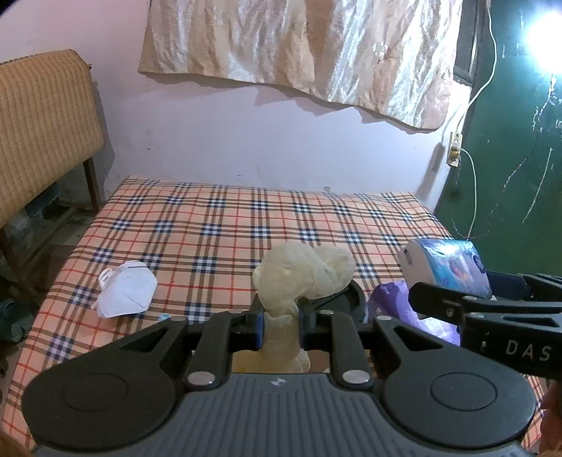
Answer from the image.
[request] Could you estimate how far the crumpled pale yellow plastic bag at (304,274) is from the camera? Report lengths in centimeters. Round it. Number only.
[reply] 13
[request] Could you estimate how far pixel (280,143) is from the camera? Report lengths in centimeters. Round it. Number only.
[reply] 101
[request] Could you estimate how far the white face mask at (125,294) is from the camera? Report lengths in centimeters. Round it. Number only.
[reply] 30
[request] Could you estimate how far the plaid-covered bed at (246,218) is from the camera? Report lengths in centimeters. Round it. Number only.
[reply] 55
